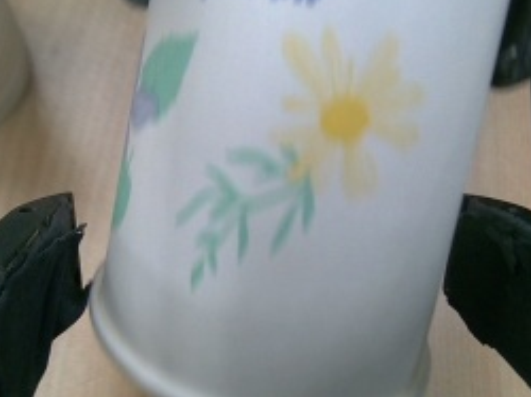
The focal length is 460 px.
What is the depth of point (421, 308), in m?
0.07
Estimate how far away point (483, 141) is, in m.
0.20
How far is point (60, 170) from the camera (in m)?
0.17
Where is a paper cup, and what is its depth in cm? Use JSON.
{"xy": [317, 58], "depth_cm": 5.3}
